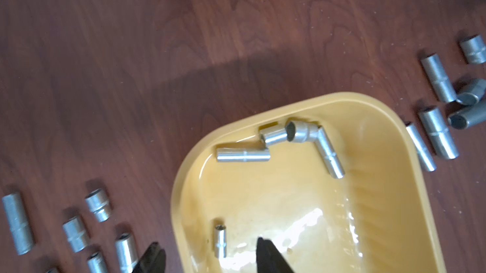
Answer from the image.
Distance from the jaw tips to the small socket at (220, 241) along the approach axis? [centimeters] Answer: Close to 6.4cm.
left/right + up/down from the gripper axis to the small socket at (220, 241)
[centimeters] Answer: You'd move 0.6cm to the right and 8.6cm down.
